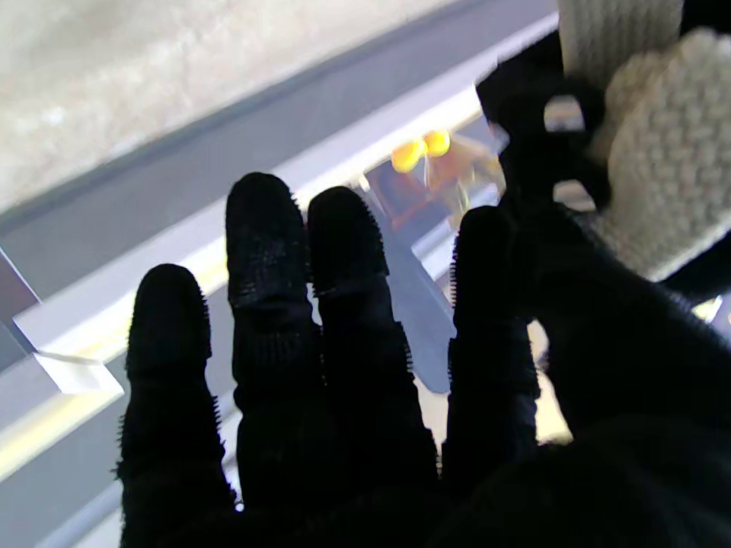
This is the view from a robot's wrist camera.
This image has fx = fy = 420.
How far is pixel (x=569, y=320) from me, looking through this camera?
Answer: It's roughly 69 mm from the lens.
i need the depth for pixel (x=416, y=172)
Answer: I'd estimate 502 mm.
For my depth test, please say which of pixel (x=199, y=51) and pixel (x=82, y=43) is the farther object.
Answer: Farther: pixel (x=199, y=51)
